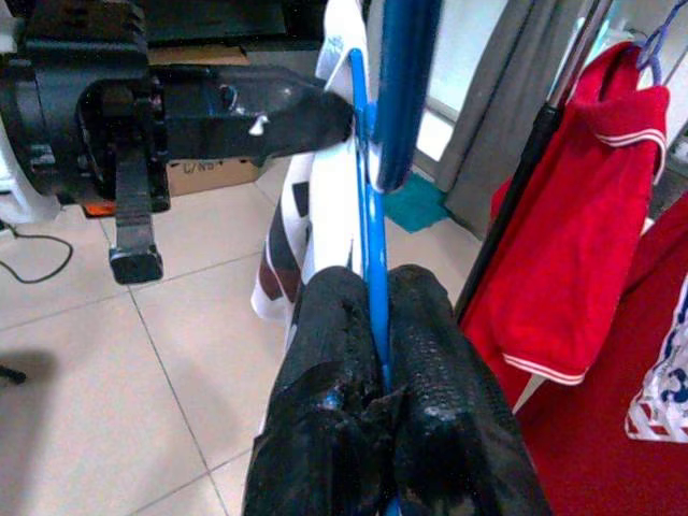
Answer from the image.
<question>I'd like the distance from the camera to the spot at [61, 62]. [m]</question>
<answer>0.111 m</answer>
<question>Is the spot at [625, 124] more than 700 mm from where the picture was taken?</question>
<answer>No</answer>
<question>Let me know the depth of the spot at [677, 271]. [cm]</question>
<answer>47.1 cm</answer>
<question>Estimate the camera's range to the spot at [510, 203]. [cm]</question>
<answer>59.6 cm</answer>
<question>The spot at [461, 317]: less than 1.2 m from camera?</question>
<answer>Yes</answer>
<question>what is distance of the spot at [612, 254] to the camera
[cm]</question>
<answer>38.4 cm</answer>
